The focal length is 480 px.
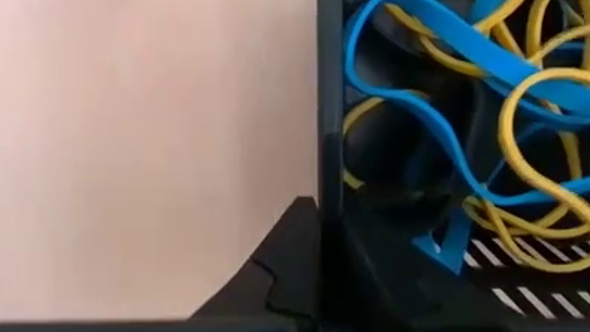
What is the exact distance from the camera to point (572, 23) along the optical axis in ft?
0.47

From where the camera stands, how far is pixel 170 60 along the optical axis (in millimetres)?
147

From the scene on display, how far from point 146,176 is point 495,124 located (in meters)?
0.10

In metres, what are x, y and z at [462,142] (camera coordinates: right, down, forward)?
(0.045, -0.007, 0.132)

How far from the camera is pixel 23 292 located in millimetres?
146

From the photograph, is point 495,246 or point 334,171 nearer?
point 334,171

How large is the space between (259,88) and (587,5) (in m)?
0.10

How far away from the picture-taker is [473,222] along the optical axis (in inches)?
5.58

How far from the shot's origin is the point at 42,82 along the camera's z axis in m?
0.14

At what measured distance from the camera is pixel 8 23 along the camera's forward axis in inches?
5.58

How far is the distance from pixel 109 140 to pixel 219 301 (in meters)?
0.10

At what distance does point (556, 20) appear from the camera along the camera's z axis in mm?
143

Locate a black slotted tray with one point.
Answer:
(510,297)

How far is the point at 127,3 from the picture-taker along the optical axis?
0.14 meters

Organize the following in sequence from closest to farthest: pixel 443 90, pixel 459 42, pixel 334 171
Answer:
pixel 334 171 < pixel 459 42 < pixel 443 90

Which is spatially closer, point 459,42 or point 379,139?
point 459,42

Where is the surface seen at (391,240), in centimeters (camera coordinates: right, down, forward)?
(1.6, 1.3, 8.4)

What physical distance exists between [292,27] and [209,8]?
27 mm
